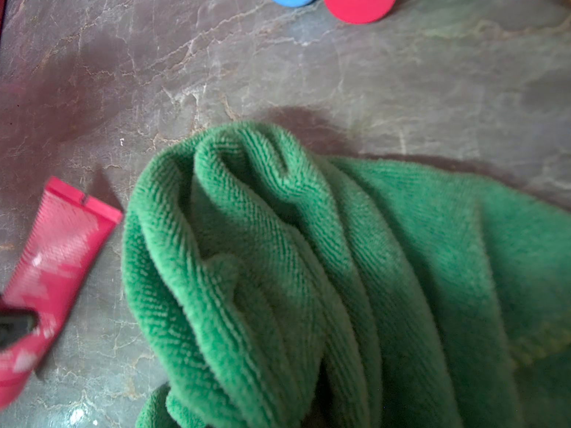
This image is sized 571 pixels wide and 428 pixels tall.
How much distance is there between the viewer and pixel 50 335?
16.2 centimetres

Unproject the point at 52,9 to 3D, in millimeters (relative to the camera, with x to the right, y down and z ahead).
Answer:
(-231, -190, 226)

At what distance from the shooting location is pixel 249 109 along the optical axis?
12.6cm

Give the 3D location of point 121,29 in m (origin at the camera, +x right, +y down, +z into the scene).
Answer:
(-0.125, -0.131, 0.177)

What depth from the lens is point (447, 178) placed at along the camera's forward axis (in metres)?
0.082

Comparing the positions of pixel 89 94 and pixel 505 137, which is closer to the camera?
pixel 505 137

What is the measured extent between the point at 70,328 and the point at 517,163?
259mm

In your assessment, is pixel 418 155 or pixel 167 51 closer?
pixel 418 155

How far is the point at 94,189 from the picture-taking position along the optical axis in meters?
0.172

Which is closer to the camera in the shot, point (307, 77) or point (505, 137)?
point (505, 137)

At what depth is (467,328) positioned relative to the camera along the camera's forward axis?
73 mm

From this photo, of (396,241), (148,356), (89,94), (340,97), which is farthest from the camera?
(89,94)

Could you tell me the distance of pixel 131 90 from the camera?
0.165m

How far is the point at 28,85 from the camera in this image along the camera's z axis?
0.231 metres

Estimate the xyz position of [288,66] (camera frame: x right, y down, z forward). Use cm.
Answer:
(0.1, -6.7, 11.9)

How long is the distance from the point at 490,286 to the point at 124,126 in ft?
0.680

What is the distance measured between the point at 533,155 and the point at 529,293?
0.040m

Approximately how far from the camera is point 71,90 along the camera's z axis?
7.78 inches

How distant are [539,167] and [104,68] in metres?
0.257

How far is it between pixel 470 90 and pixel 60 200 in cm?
21.2

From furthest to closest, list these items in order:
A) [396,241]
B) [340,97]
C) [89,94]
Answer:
[89,94] > [340,97] > [396,241]

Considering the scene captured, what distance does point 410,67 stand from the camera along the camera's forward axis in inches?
3.90

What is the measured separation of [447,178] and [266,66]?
0.095 meters
